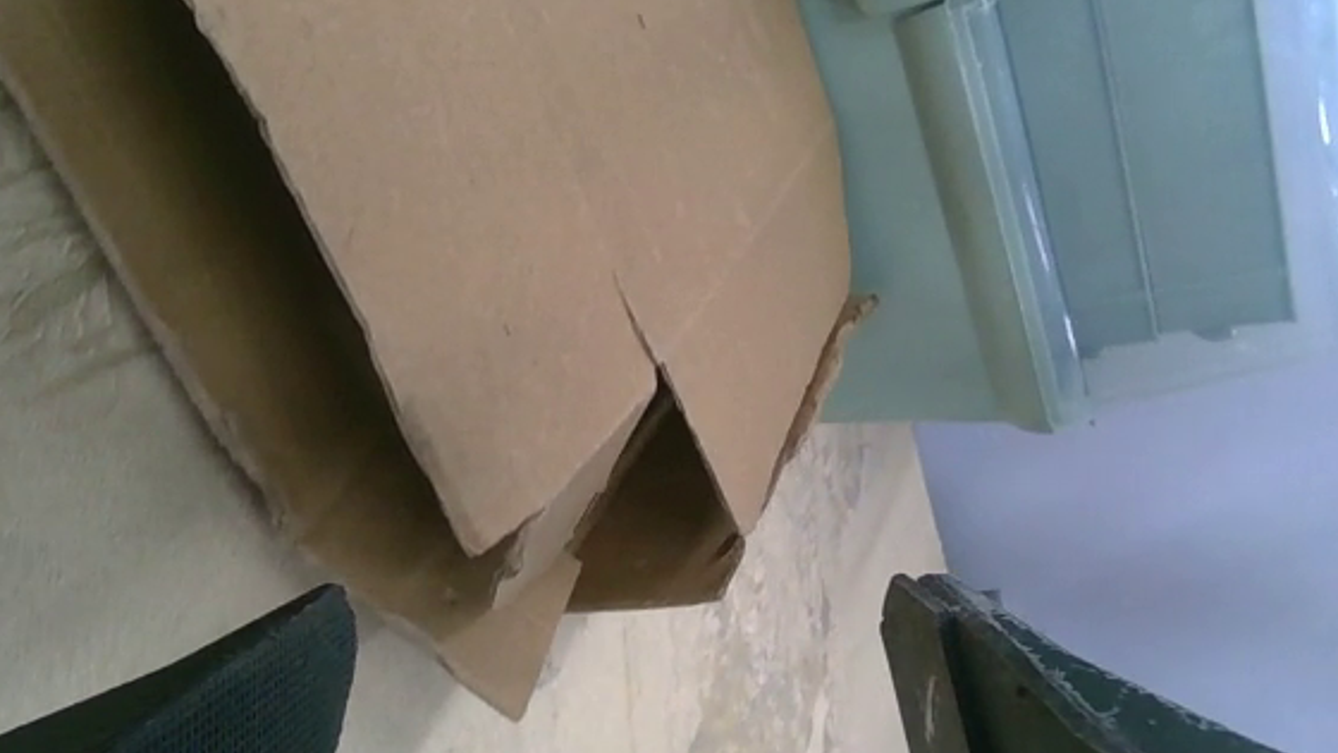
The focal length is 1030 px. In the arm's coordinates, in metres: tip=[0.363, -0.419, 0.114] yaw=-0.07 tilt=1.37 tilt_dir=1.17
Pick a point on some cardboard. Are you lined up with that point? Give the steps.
Cardboard: at (483, 259)
Spot straight below the gripper: (214, 640)
Offset right in the picture ≈ -0.010 m (measured parallel to the ground, though from here the point appears right of the landing spot)
Offset up in the picture ≈ 0.057 m
Picture right, in the arm's axes = (cos(yaw), sin(yaw)) = (cos(-0.07), sin(-0.07)) = (0.998, -0.070)
Picture up, in the arm's axes = (-sin(yaw), cos(yaw)) = (0.070, 0.998)
Move = offset right × picture right + offset up × picture up = -0.010 × (0.998, -0.070) + 0.057 × (0.070, 0.998) = (-0.006, 0.058) m
New position = tip + move = (0.363, -0.419) + (-0.006, 0.058) = (0.357, -0.361) m
Distance to move = √((-0.006)² + 0.058²) = 0.058 m
Lined up (within 0.02 m)? 0.058 ≥ 0.02, so no
